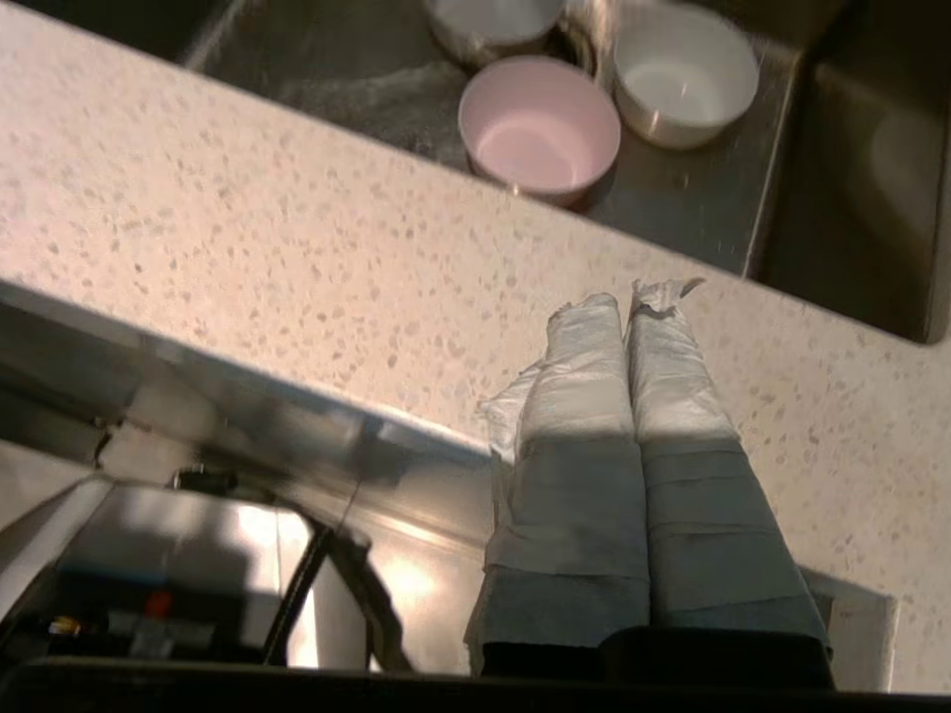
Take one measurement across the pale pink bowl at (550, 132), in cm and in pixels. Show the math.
Physical size ≈ 12.6 cm
Edge pixels: (464, 90), (611, 163)
Apparent size = √((611 − 464)² + (163 − 90)²) = 164 px
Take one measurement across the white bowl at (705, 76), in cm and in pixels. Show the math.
Physical size ≈ 12.1 cm
Edge pixels: (615, 76), (758, 76)
Apparent size = 758 − 615 = 143 px
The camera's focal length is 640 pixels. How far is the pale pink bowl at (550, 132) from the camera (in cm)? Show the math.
Distance from the camera = focal length × physical size ÷ apparent size = 640 × 12.6 ÷ 164 = 49.2 cm
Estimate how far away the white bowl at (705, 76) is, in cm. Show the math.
Distance from the camera = focal length × physical size ÷ apparent size = 640 × 12.1 ÷ 143 = 54.2 cm
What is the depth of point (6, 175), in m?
0.21
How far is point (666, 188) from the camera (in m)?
0.53
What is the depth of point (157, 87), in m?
0.23
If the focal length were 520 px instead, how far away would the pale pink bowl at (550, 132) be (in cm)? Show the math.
Distance from the camera = focal length × physical size ÷ apparent size = 520 × 12.6 ÷ 164 = 40.0 cm
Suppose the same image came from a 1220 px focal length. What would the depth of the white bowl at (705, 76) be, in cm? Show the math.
Distance from the camera = focal length × physical size ÷ apparent size = 1220 × 12.1 ÷ 143 = 103.2 cm
